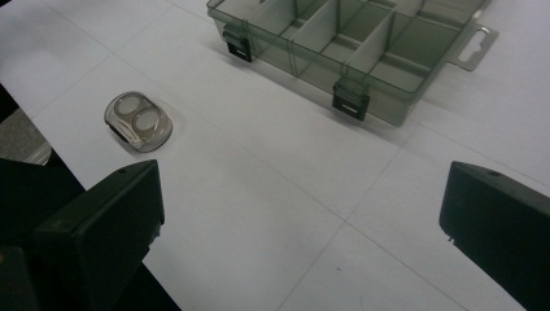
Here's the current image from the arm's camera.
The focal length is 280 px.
Question: Which of these is closer to the viewer: pixel 321,176 or pixel 236,18?
Answer: pixel 321,176

Question: between pixel 245,14 and pixel 484,143 which is further from camera
Answer: pixel 245,14

Question: Is pixel 413,66 nearer to the point the photo was taken from than pixel 529,128? Write 1 for yes and 0 for no.
Answer: 0

